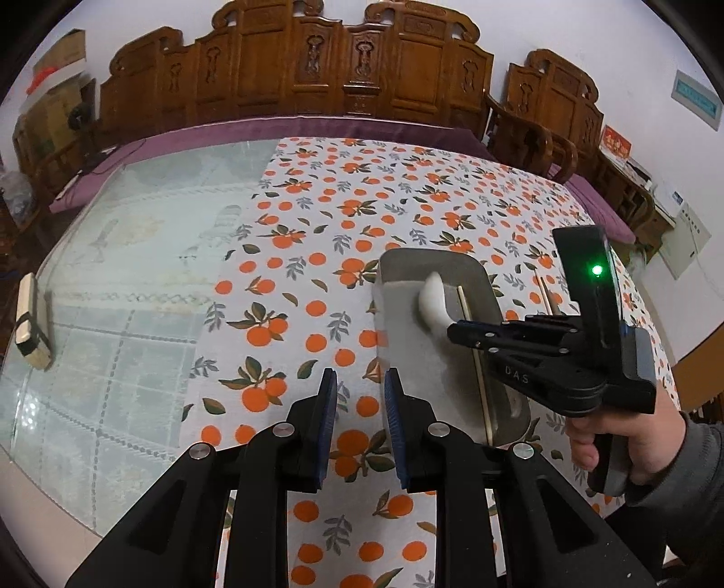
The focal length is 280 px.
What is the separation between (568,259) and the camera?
11.8cm

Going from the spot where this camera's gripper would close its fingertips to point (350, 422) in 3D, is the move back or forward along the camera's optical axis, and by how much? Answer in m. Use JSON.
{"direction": "forward", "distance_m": 0.106}

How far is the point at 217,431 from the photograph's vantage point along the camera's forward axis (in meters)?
0.214

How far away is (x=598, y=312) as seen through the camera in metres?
0.110

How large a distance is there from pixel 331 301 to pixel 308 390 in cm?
10.4

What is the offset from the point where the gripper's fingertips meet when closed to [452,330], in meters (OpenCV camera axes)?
(0.083, -0.014, 0.112)

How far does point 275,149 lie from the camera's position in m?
0.524

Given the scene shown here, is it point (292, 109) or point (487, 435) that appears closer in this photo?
point (487, 435)

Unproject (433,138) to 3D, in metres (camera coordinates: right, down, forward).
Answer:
(0.285, -0.674, 0.935)

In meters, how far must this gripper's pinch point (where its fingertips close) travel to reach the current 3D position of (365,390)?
0.132

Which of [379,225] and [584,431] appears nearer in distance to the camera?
[584,431]

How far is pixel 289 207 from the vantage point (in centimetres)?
40.2

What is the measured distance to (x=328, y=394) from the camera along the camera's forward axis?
0.109 m

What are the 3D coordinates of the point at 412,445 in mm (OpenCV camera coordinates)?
(15, 41, 75)

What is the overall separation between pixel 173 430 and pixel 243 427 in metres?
0.079

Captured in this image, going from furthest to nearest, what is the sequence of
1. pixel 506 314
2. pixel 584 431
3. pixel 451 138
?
pixel 451 138 → pixel 506 314 → pixel 584 431

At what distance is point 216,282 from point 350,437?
236 millimetres

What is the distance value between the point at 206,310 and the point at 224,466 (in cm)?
26.7

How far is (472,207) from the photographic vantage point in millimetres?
458

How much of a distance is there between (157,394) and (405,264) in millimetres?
313

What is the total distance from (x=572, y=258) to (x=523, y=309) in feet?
0.803

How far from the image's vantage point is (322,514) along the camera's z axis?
185mm

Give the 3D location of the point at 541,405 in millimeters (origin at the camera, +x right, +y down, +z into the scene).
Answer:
(206, 112, 256)

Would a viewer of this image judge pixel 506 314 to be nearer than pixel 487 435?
No

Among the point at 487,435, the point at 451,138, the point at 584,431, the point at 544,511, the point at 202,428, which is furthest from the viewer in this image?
the point at 451,138

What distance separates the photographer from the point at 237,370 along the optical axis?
0.251 metres

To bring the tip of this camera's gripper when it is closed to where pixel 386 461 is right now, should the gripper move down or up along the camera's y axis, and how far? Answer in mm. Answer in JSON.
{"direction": "down", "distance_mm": 100}
